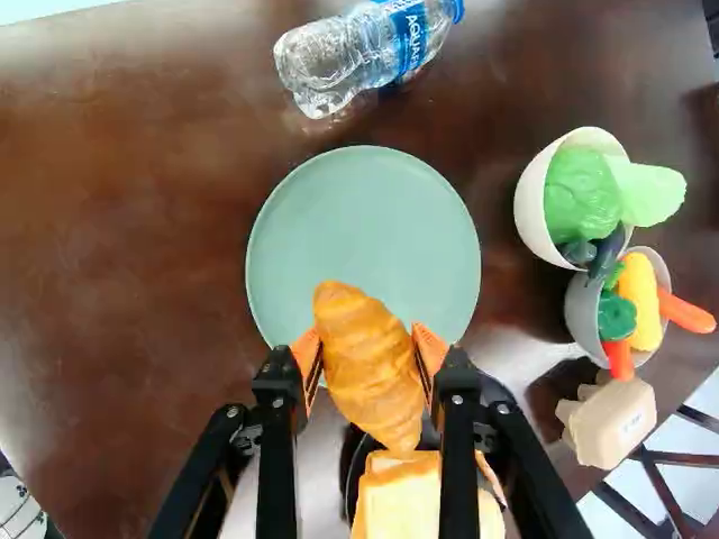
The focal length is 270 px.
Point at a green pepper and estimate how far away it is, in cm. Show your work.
Location: (617, 318)
Endpoints: (617, 295), (617, 340)
Size in the image = 340 - 295 = 45 px
True size ≈ 5.6 cm
Depth = focal length · true size / size in the image = 270 · 5.6 / 45 = 33.6 cm
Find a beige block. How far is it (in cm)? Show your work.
Location: (612, 425)
Endpoints: (598, 387), (627, 456)
Size in the image = √((627 - 598)² + (456 - 387)²) = 75 px
True size ≈ 9.8 cm
Depth = focal length · true size / size in the image = 270 · 9.8 / 75 = 35.3 cm
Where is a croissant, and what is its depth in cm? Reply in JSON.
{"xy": [371, 364], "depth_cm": 15.8}
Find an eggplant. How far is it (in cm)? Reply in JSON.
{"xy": [607, 250], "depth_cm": 29.9}
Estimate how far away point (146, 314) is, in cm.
23.3
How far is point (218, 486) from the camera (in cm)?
9.7
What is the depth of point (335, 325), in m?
0.161
